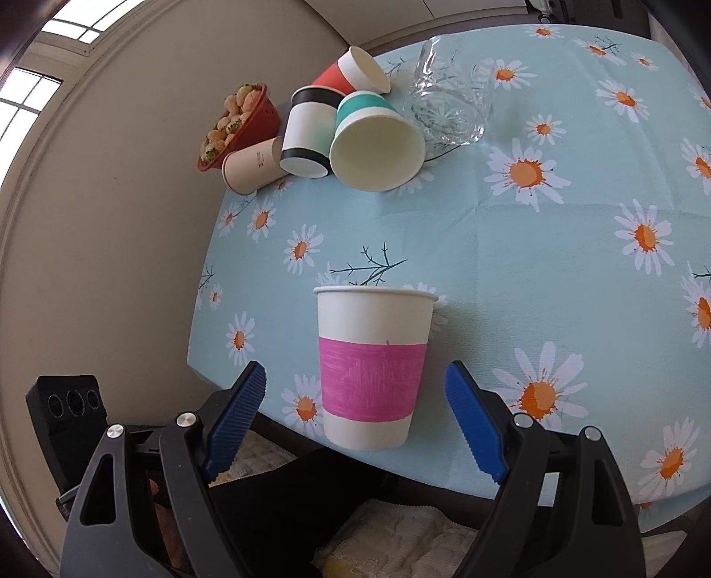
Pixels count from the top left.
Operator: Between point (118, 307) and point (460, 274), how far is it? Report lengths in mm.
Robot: 705
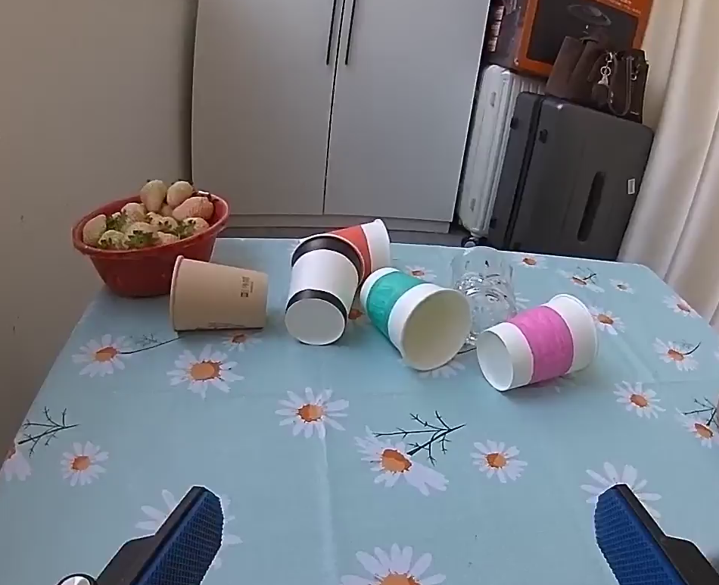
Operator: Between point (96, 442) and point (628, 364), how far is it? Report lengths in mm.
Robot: 505
